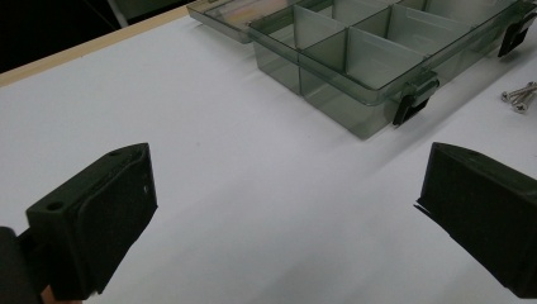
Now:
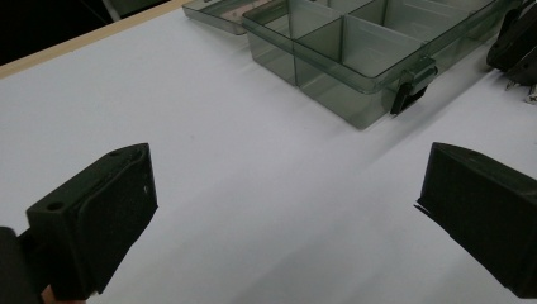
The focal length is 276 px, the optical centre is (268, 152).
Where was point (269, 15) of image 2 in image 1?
[274, 25]
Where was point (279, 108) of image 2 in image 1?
[283, 116]
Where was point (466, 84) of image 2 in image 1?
[468, 96]
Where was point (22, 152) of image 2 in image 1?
[31, 155]
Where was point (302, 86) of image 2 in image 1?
[306, 96]
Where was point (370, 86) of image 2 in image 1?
[373, 98]
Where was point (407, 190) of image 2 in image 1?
[406, 197]
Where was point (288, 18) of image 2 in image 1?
[293, 27]
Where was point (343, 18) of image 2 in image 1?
[348, 30]
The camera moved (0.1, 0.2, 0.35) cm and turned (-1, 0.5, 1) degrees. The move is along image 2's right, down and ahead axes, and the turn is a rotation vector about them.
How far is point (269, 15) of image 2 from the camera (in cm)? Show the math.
Same point in image 1: (274, 25)
Lens distortion: small
Corrected for the turn = (274, 25) rotated by (1, -0.5, -1) degrees = (269, 19)
Disparity in y = 19 - 15 = 4 px, too small to triangulate
Depth ~ 23.4 cm
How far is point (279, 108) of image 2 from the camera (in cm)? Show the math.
Same point in image 1: (283, 116)
Lens distortion: small
Corrected for the turn = (283, 116) rotated by (1, -0.5, -1) degrees = (280, 111)
Disparity in y = 111 - 108 = 3 px, too small to triangulate
Depth ~ 20.4 cm
